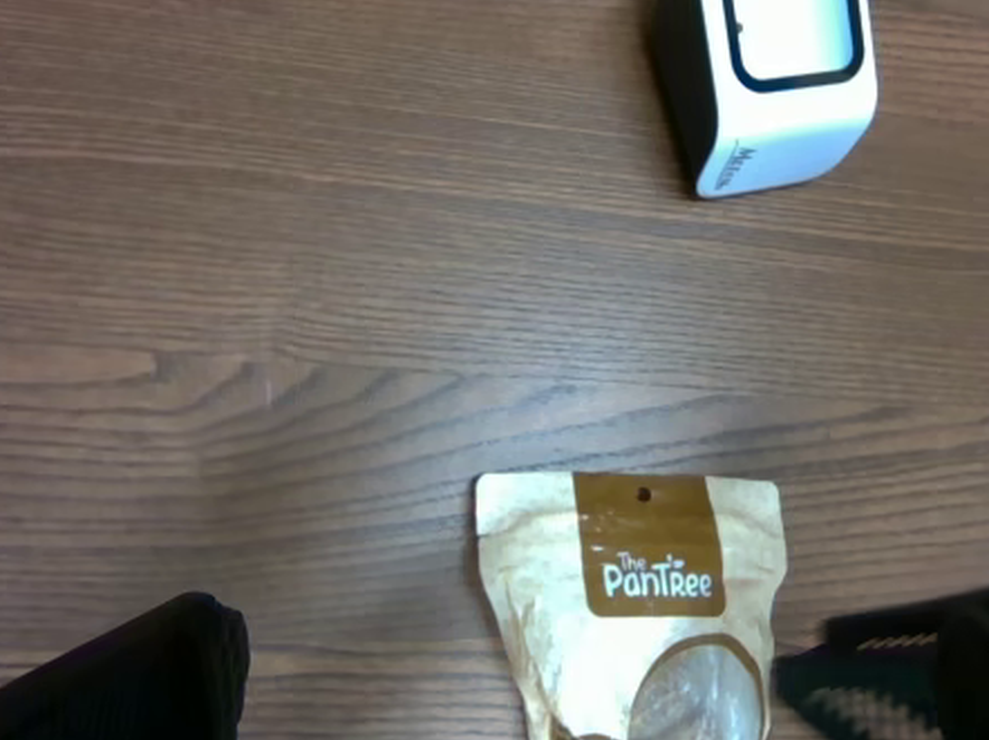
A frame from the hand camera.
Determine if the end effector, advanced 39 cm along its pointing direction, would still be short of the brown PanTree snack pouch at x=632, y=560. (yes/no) no
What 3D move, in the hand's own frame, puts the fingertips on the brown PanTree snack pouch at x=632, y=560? right by 21 mm / down by 136 mm / forward by 178 mm
